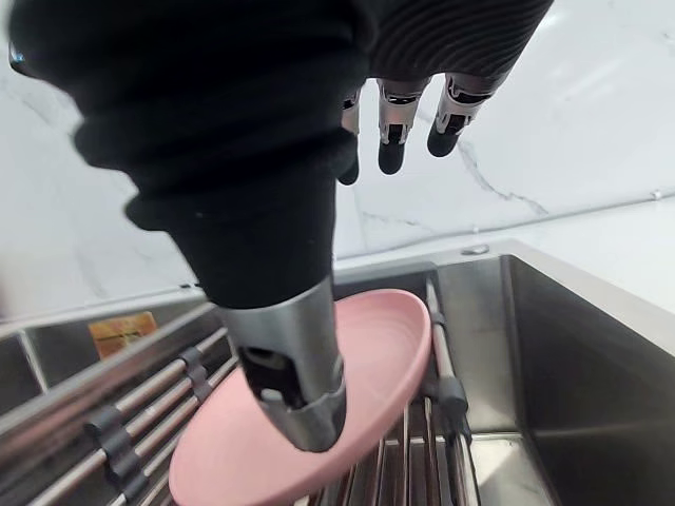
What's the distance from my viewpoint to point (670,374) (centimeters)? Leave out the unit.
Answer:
10.7
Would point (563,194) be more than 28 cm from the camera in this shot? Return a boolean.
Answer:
True
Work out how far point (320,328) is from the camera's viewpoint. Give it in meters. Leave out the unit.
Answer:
0.064
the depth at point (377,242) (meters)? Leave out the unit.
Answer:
0.441
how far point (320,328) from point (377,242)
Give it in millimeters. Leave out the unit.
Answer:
386
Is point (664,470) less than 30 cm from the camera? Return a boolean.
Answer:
True
